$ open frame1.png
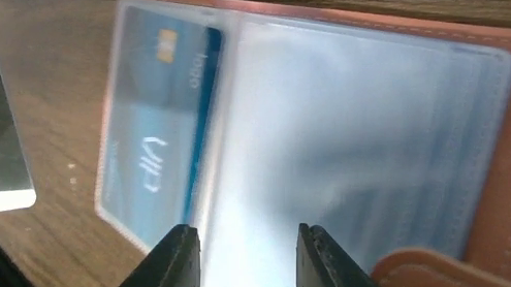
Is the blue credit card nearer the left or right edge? Left.
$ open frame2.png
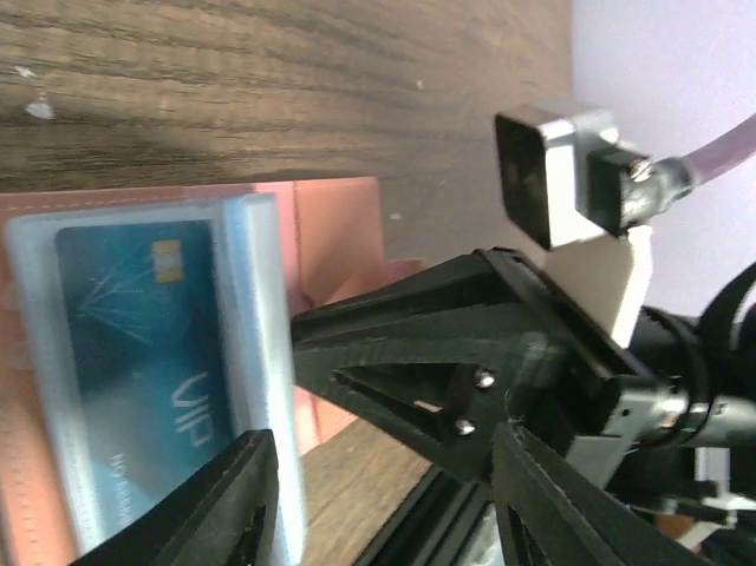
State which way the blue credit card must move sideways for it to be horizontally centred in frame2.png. Right.
